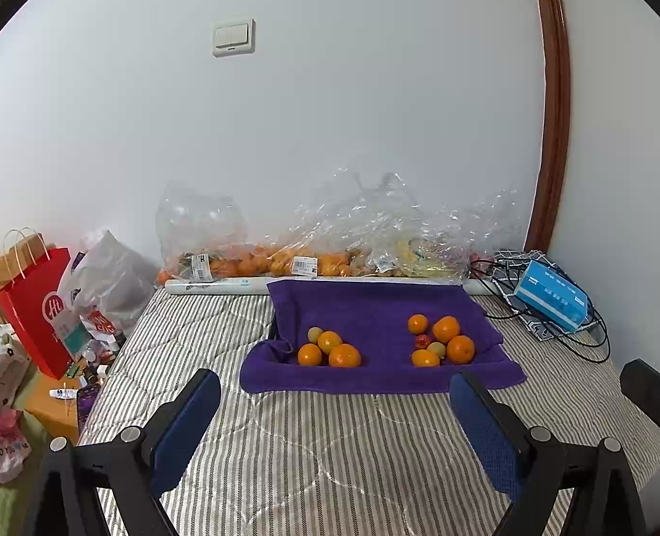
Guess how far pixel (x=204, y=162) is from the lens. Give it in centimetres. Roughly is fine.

57

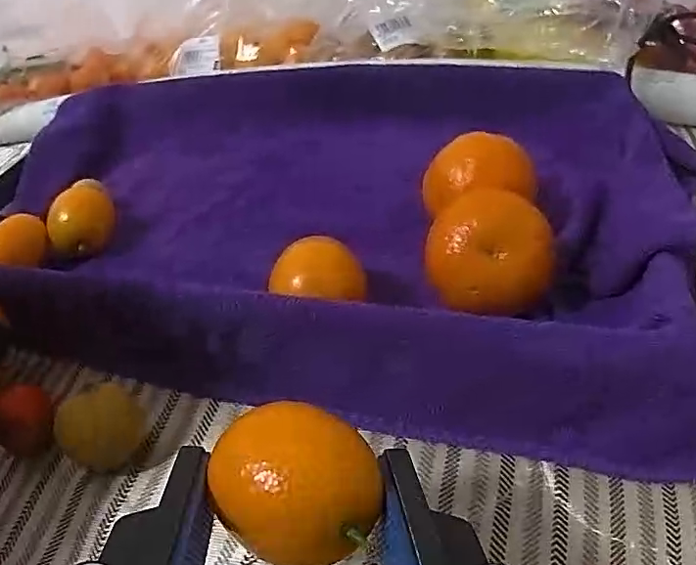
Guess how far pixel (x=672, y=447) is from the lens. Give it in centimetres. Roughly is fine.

14

